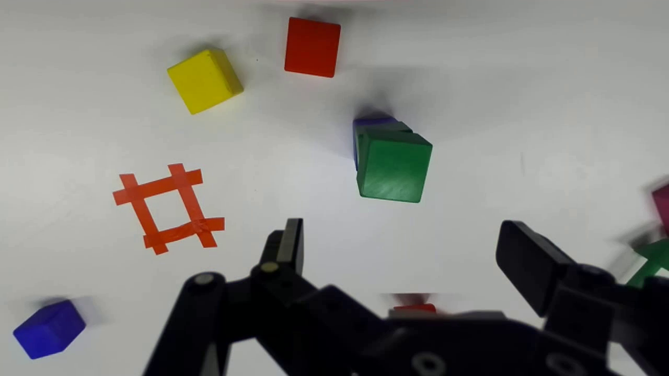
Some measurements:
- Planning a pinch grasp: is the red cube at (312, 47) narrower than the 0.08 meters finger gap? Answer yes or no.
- Yes
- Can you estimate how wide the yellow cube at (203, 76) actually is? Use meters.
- 0.062 meters
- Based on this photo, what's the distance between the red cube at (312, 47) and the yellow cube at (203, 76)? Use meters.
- 0.112 meters
